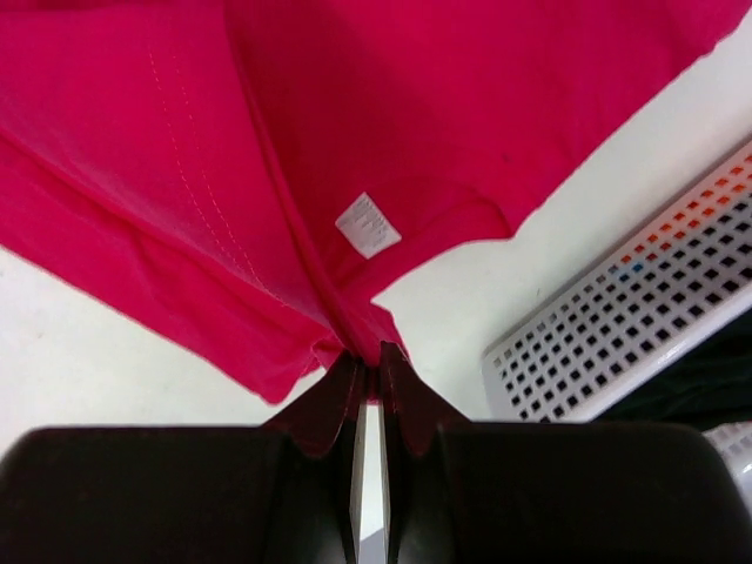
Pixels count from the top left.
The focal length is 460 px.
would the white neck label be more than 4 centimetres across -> No
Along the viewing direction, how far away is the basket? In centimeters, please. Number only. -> 28.2
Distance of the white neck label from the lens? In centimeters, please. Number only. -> 26.5
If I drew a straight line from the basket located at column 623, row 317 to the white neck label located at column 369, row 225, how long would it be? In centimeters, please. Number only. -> 16.6
